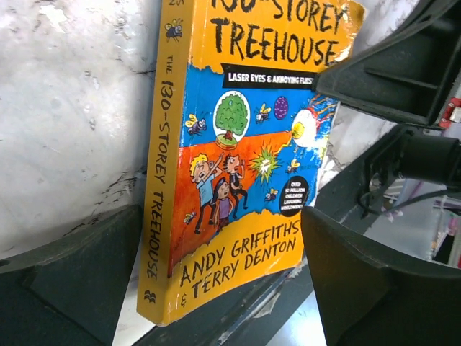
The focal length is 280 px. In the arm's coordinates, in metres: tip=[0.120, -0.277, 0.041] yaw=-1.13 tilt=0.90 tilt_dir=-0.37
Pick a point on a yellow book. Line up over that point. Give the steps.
Yellow book: at (242, 124)
Spot straight below the gripper: (210, 207)
Gap right in the image ≈ 0.025 m
Gap up in the image ≈ 0.043 m
Image right, in the arm's axes = (cos(yaw), sin(yaw)) = (cos(-1.13), sin(-1.13)) = (0.427, -0.904)
Image up, in the arm's axes = (-sin(yaw), cos(yaw)) = (0.904, 0.427)
Move = gap right × image right + gap up × image up = 0.025 × (0.427, -0.904) + 0.043 × (0.904, 0.427) = (0.050, -0.004) m
Goal = tip + move = (0.120, -0.277) + (0.050, -0.004) = (0.170, -0.281) m
Distance to move = √(0.050² + (-0.004)²) = 0.050 m
Lined up already (within 0.02 m)? 0.050 ≥ 0.02, so no
